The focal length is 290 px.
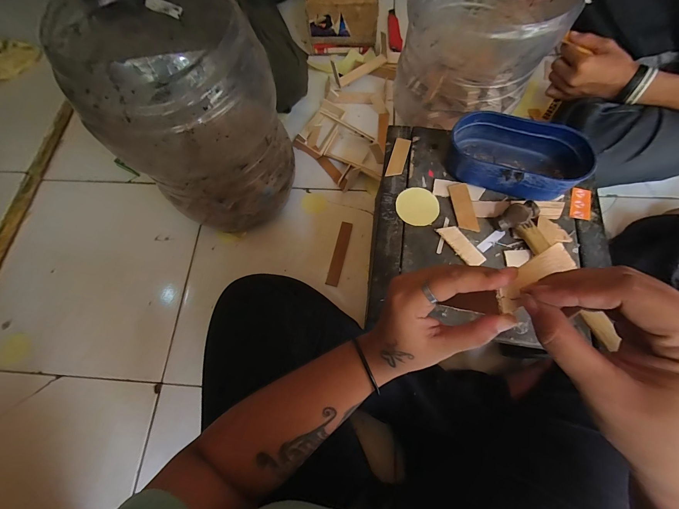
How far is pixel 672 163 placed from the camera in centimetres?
47.4

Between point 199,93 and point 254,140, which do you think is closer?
point 199,93

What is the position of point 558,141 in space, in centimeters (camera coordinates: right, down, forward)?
(26.6, -13.7, 34.8)

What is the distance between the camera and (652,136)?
46.6 centimetres

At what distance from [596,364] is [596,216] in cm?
29.6

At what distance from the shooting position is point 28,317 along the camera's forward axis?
1.730ft

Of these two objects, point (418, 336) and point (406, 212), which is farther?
point (406, 212)

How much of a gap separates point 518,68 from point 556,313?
1.420ft

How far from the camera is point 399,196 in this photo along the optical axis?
37.2cm

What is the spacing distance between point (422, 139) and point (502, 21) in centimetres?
36.1

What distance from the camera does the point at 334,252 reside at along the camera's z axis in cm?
56.3

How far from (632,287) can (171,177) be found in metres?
0.45

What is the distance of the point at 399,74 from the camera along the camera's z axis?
56.4 cm

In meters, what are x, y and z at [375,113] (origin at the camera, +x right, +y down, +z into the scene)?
(0.085, -0.331, 0.673)

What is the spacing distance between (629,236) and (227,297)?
0.69m

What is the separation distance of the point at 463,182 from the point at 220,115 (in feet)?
1.00

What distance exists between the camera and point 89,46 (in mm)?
387

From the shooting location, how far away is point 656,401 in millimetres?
128

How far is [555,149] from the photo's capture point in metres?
0.36

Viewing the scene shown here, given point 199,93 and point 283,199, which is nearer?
point 199,93

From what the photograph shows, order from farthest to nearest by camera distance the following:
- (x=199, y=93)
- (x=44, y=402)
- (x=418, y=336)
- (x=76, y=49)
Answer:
(x=44, y=402) > (x=76, y=49) > (x=199, y=93) > (x=418, y=336)

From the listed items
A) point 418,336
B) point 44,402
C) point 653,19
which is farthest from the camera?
point 653,19

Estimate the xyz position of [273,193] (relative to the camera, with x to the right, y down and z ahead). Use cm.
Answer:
(-11.5, -10.6, 50.0)
